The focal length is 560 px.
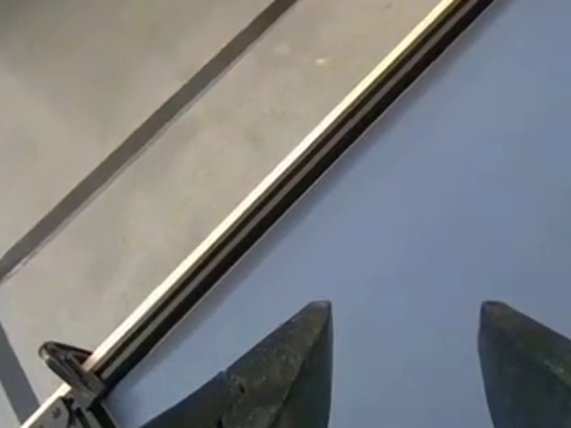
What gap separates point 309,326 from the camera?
0.09 meters

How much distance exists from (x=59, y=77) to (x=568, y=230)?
83.93 inches

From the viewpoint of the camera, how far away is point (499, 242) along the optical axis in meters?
0.41

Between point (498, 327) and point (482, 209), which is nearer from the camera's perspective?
point (498, 327)

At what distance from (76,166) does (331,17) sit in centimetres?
98.0

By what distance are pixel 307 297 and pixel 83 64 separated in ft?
6.40

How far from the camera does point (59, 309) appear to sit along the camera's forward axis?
1758mm

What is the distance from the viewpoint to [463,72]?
0.48m

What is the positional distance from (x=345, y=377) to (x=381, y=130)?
214 millimetres

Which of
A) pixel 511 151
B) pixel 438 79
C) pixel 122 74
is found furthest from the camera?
pixel 122 74

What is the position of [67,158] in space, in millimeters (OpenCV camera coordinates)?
(-729, -187, 1992)

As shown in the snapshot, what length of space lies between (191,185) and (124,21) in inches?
32.36

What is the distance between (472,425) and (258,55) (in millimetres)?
1590

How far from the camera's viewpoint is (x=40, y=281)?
1.83 meters

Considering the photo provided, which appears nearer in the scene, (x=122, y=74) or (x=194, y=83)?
(x=194, y=83)

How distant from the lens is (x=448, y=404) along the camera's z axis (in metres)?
0.38

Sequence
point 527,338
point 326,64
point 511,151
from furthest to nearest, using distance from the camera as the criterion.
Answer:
point 326,64
point 511,151
point 527,338

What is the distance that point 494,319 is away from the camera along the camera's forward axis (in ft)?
0.31

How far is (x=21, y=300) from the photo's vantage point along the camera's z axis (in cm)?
183.9

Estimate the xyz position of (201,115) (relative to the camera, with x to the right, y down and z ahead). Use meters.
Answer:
(-0.258, -0.310, 1.808)

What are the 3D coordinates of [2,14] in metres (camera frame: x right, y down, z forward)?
(-1.176, -0.838, 2.507)

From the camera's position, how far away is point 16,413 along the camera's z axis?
167.9 centimetres
